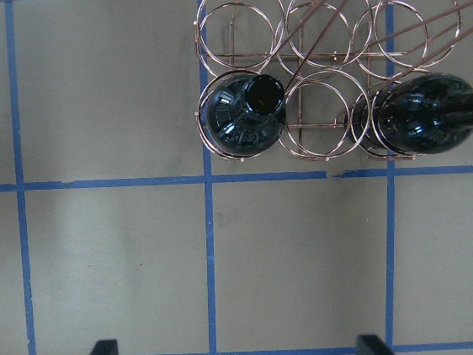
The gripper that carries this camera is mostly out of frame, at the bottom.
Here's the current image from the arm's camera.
Operator: Project the fingertip-to-racked bottle located at (246, 111) vector onto the approach axis: how long is it, in millimetres? Digits only.
Robot: 103
Operator: How should I move, left or right, to get my gripper in line with the racked bottle located at (246, 111)?
Robot: right
